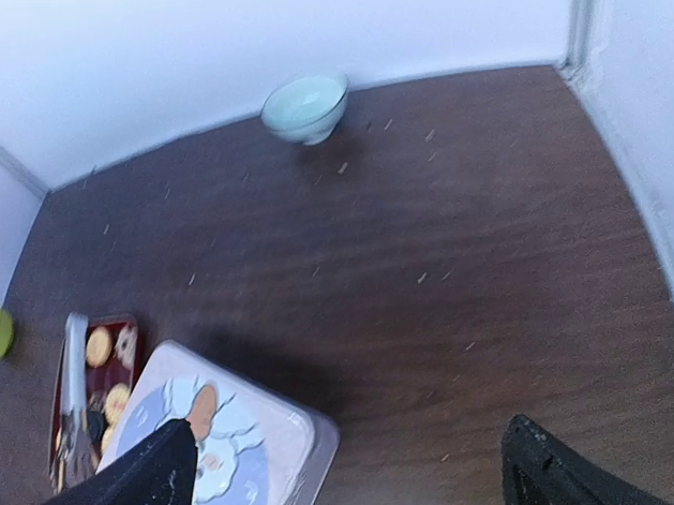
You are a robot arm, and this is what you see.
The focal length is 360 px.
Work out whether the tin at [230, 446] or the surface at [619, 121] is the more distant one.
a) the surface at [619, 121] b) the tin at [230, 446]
a)
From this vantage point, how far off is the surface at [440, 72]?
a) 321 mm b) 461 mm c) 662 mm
b)
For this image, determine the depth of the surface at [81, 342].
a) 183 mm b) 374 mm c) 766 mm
b)
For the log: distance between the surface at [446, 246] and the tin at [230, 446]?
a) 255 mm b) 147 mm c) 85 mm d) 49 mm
a)
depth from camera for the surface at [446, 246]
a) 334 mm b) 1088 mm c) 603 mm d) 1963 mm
a)
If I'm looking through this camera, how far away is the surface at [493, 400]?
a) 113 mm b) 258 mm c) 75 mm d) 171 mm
b)
